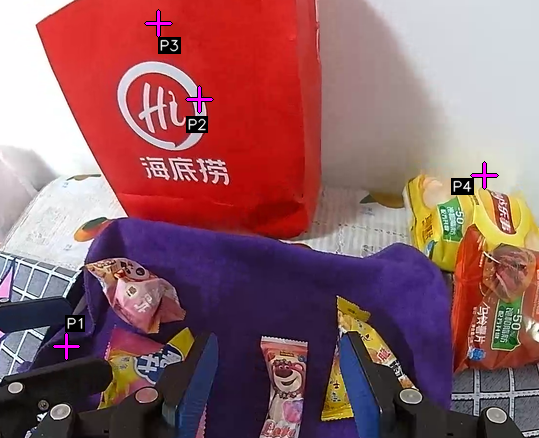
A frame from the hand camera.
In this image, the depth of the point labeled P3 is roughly 164 millimetres.
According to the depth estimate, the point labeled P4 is 311 millimetres from the camera.
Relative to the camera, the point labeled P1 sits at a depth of 216 millimetres.
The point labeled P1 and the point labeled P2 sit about 245 millimetres from each other.
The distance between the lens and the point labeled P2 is 206 millimetres.
